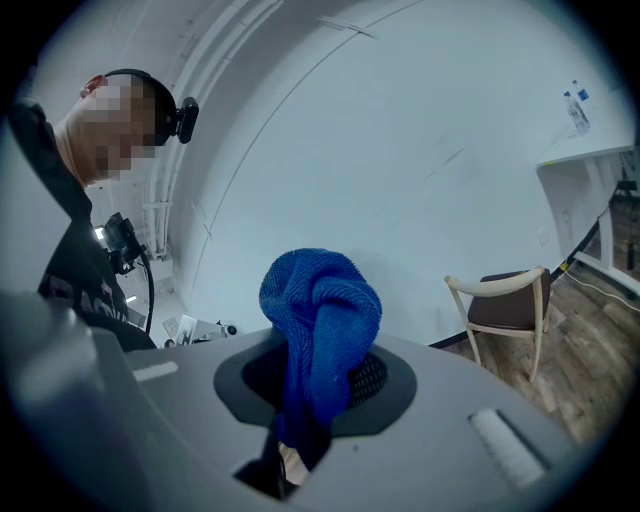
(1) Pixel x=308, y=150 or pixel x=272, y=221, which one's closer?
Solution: pixel x=308, y=150
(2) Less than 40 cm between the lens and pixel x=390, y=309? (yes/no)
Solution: no
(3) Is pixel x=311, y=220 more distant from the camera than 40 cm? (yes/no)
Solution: yes
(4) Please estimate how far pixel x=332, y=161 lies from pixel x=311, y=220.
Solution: roughly 42.0 cm
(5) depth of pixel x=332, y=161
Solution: roughly 87.3 cm
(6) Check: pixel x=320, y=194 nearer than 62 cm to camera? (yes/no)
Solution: no
